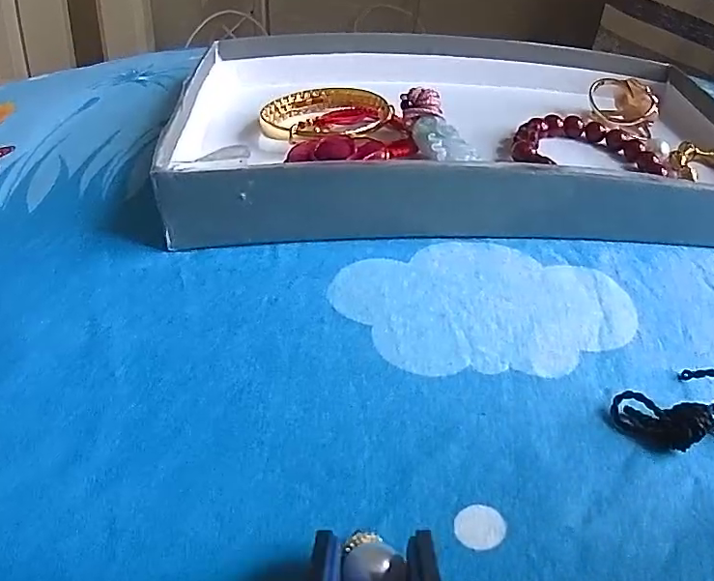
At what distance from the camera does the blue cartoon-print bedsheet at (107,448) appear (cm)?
about 14.6 centimeters
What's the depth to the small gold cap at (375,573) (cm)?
about 11.1 centimeters
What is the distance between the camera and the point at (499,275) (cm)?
about 20.2 centimeters
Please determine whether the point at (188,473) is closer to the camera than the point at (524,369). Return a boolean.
true
